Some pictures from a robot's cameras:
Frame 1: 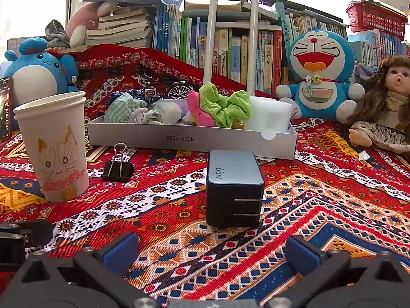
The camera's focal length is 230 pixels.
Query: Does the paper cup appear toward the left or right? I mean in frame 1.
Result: left
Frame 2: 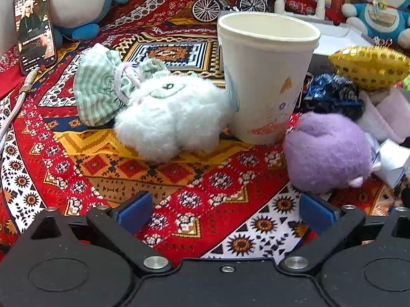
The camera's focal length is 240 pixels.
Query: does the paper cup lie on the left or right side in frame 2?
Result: right
